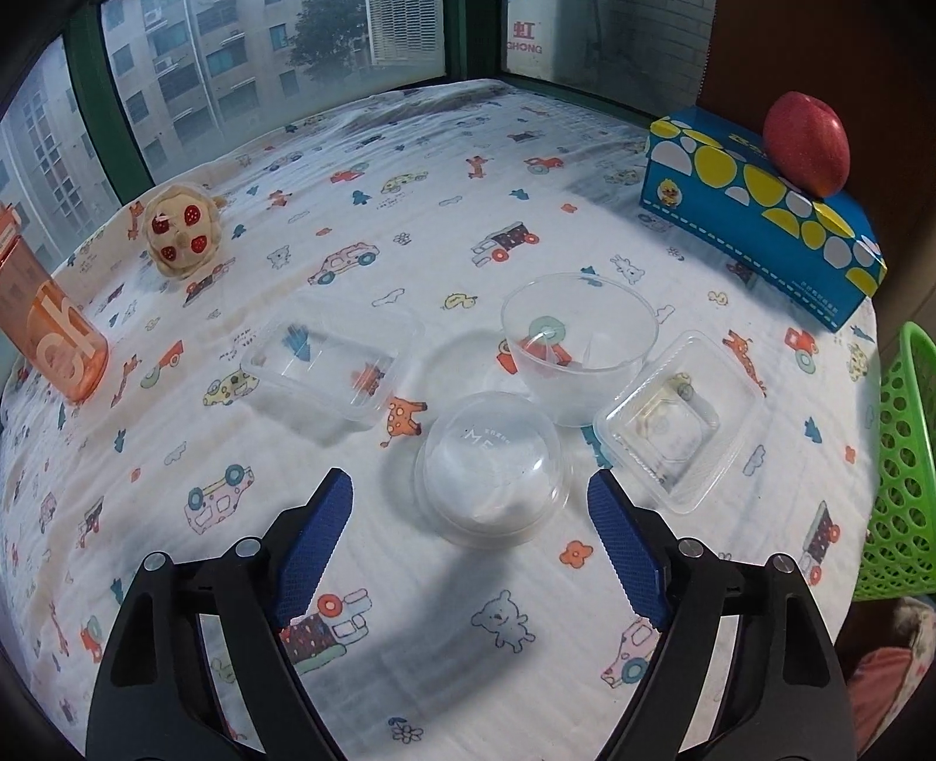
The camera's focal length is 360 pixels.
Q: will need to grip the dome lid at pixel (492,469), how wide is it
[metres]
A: 0.070 metres
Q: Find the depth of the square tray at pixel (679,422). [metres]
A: 0.164 metres
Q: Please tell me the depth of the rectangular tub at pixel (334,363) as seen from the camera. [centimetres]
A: 19.1 centimetres
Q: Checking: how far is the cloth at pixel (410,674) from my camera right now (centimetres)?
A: 10.9 centimetres
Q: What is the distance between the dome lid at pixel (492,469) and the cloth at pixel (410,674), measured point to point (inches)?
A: 3.9 inches
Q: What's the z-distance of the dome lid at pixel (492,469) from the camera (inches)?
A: 6.2 inches
